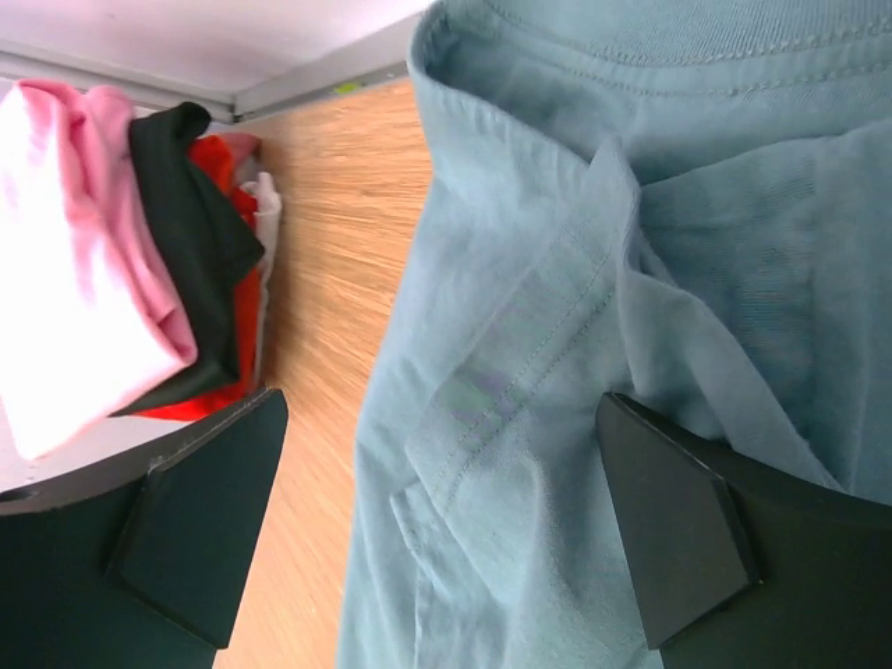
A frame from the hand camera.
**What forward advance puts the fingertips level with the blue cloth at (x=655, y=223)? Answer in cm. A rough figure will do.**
3 centimetres

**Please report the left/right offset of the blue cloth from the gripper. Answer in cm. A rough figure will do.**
Right: 5 centimetres

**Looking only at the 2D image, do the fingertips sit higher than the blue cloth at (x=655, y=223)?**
No

